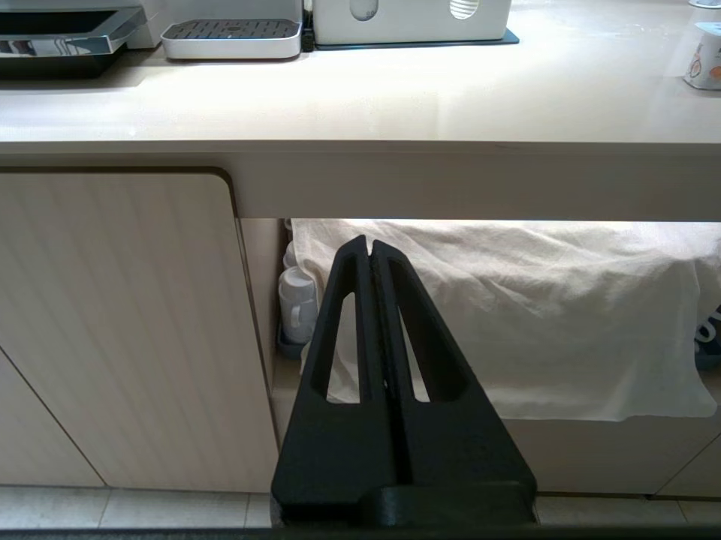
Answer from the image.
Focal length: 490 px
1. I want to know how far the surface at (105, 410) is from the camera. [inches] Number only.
33.3
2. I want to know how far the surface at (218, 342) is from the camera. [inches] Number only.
27.9
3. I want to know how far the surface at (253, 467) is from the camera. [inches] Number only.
39.4
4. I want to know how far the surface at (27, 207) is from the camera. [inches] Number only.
21.0
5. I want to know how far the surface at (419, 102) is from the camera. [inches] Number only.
22.4
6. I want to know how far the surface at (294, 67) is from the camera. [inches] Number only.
25.4
